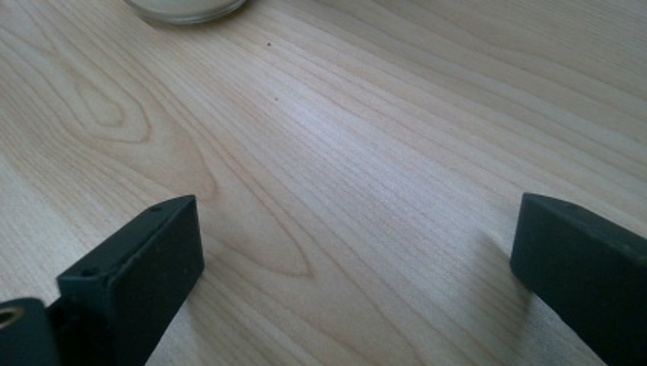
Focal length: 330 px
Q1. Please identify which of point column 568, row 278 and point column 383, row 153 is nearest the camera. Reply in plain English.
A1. The nearer one is point column 568, row 278.

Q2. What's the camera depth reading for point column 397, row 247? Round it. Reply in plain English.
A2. Around 0.10m.

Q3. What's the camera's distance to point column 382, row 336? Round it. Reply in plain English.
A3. 0.09m, roughly.

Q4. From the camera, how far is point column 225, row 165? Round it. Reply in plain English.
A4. Maybe 0.11m.

